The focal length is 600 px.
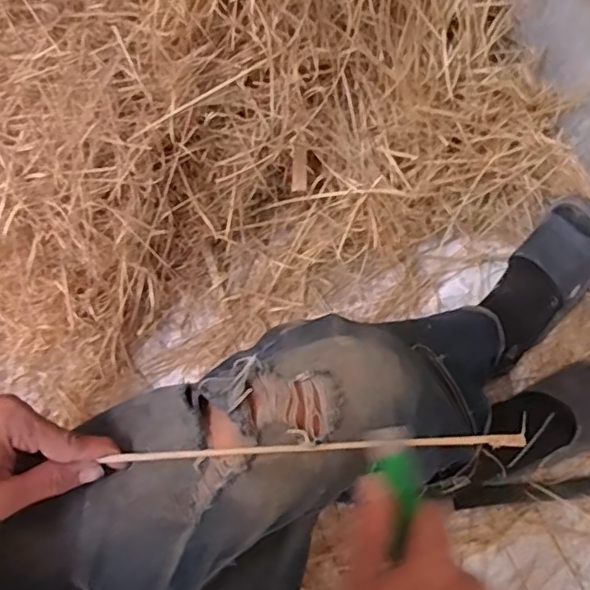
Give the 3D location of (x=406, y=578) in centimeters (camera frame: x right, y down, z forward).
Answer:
(6.4, 16.2, 34.3)

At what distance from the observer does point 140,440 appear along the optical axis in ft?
1.417

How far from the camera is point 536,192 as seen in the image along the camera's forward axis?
0.999m

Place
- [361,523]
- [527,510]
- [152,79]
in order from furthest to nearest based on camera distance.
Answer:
[527,510]
[152,79]
[361,523]

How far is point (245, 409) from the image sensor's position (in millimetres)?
404

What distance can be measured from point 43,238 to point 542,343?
31.44 inches

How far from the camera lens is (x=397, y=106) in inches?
35.99

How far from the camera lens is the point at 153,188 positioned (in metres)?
0.848

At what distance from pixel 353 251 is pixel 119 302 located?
0.376 metres

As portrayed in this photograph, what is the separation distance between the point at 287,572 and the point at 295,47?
0.641 metres

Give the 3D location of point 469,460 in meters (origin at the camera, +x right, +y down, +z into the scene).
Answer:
(0.204, 0.193, 0.701)

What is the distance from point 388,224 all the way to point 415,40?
0.904 feet

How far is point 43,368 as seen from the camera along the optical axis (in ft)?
2.915

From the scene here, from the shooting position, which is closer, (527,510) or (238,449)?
(238,449)

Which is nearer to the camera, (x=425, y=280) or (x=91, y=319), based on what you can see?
(x=91, y=319)

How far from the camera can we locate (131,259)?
891 millimetres

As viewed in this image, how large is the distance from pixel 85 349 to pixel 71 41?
0.420 metres

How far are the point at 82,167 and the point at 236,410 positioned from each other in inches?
20.94

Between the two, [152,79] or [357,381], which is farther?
[152,79]

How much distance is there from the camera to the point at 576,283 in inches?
36.74

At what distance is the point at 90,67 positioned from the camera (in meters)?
0.793

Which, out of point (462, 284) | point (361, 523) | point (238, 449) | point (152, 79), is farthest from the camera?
point (462, 284)

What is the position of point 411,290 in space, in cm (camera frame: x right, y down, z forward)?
(19.5, -0.8, 100.4)
